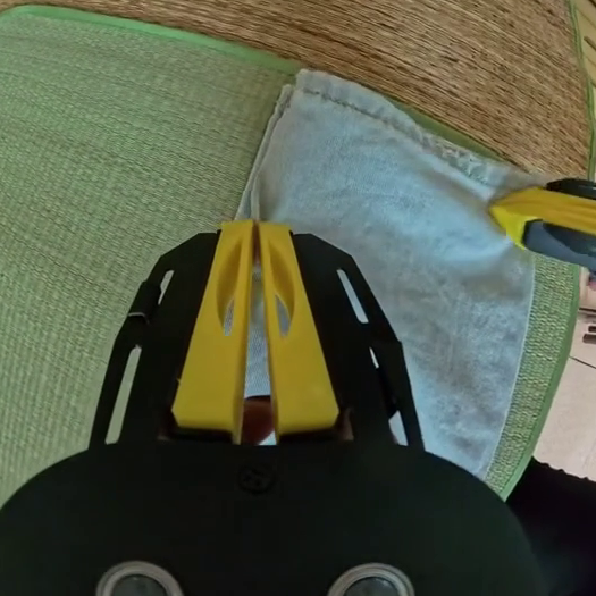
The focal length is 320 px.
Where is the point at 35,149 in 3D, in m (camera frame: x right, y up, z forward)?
(-0.271, 0.144, 0.231)

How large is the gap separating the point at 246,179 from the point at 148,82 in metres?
0.149

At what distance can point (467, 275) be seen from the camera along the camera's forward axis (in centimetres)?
27.9

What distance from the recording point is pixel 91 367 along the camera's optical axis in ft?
0.842

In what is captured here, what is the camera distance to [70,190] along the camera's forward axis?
24.1 centimetres

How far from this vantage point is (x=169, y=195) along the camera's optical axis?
10.01 inches

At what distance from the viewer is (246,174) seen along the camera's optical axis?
26.0cm

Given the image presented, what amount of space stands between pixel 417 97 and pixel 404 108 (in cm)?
2.4

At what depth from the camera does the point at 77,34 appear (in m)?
0.224

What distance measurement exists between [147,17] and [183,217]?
24.7 cm

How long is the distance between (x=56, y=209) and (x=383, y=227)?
30.9 cm

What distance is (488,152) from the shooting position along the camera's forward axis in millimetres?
285

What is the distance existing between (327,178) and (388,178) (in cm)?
5.6

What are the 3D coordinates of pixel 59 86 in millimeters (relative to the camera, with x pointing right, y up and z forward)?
(-256, 219, 227)

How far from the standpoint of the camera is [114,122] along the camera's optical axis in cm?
24.1

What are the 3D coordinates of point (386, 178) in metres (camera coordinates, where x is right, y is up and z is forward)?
(0.080, 0.102, 0.263)

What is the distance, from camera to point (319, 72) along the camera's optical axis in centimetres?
25.4

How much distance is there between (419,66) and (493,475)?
1.495 feet
